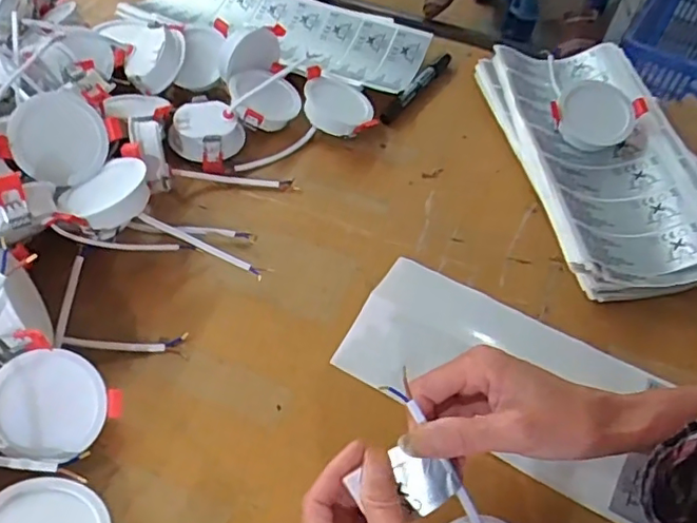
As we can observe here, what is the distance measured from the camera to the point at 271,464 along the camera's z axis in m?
0.418

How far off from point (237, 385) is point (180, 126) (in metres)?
0.265

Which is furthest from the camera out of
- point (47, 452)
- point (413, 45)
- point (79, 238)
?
point (413, 45)

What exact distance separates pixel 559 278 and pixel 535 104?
0.659 feet

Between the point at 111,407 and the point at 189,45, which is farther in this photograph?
the point at 189,45

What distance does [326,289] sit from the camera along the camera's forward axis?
0.506 meters

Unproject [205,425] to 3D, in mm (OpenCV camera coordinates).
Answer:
(-100, 114, 429)

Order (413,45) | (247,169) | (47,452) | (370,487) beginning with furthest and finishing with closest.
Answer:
1. (413,45)
2. (247,169)
3. (47,452)
4. (370,487)

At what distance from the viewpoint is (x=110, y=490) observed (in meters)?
0.396

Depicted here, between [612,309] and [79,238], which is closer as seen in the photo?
[79,238]

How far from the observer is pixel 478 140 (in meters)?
0.649

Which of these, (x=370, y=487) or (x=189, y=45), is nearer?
(x=370, y=487)

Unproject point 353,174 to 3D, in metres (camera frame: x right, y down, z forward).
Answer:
(0.005, -0.084, 0.601)

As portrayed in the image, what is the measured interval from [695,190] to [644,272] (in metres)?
0.100

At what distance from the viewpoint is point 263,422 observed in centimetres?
43.7

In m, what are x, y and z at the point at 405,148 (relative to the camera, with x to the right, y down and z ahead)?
(0.057, -0.114, 0.627)

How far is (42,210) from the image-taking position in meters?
0.438

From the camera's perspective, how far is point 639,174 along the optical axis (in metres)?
0.584

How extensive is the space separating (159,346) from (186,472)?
4.02 inches

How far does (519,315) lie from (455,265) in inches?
2.71

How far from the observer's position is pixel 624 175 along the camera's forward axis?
58.9 centimetres

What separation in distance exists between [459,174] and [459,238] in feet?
0.298

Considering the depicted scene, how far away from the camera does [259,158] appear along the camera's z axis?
602 millimetres
